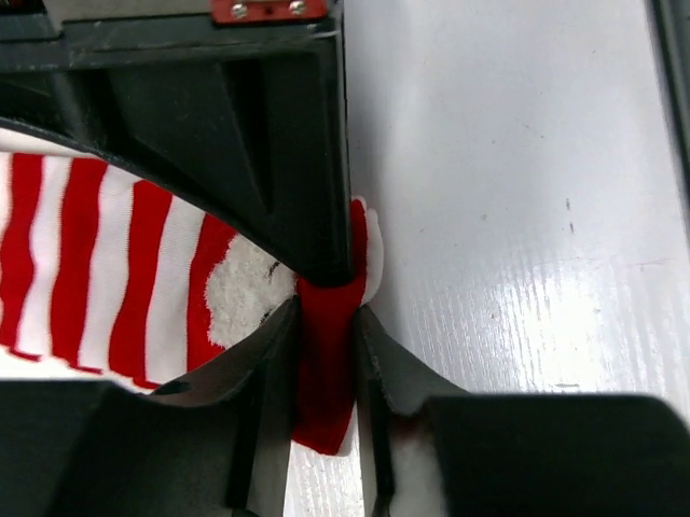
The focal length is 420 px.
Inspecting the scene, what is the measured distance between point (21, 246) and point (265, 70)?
152mm

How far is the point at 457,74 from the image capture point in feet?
0.473

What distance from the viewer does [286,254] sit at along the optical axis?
0.127m

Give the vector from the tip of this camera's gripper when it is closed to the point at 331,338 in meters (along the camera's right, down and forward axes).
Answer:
(0.002, 0.007, -0.012)

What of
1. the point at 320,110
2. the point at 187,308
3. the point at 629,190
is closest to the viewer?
the point at 320,110

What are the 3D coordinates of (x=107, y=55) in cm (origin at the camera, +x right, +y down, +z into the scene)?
(-4.5, -3.9, 7.9)

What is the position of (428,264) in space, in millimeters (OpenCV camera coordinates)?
(30, 1, 148)

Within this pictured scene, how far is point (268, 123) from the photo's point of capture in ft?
0.320

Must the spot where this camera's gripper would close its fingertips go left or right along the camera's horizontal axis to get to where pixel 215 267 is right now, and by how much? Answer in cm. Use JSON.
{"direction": "left", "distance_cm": 4.1}

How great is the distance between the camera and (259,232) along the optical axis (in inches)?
4.79

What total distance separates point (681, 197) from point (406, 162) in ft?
0.287

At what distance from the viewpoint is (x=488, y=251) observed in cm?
14.4

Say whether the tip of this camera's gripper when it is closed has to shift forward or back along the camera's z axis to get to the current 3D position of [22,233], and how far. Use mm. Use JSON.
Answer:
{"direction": "forward", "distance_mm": 26}

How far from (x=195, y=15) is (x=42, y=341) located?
0.161 metres

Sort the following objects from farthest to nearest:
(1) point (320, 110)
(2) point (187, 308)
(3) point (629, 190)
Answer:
1. (2) point (187, 308)
2. (3) point (629, 190)
3. (1) point (320, 110)

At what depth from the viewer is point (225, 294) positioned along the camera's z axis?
0.153 m

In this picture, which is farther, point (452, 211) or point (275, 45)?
point (452, 211)

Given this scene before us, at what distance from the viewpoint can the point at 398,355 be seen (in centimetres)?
9.5

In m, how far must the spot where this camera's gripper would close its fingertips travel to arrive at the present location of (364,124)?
0.068

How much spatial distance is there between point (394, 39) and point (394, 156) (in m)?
0.041

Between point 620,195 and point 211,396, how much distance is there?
13.7 centimetres

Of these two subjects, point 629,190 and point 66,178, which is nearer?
point 629,190

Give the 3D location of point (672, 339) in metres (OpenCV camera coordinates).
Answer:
(0.105, 0.025, 0.134)

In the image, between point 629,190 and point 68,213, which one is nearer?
point 629,190

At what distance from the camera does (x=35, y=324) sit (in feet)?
0.571

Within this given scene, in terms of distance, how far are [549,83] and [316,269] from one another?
0.098 metres

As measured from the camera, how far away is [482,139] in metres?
0.143
